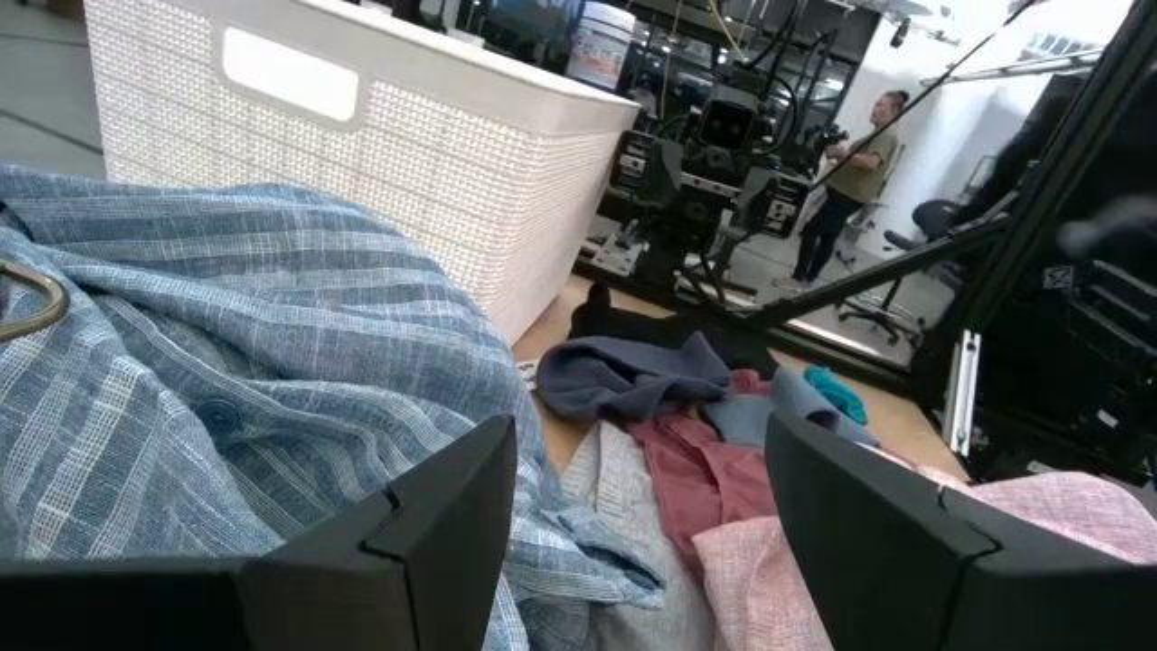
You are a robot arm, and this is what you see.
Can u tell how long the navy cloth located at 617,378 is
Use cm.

about 16.1 centimeters

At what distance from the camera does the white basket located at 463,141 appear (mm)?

about 305 millimeters

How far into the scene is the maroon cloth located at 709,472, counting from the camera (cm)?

about 39.7 centimeters

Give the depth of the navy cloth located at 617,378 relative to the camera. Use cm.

about 45.2 centimeters

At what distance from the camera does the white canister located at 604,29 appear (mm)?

about 1138 millimeters

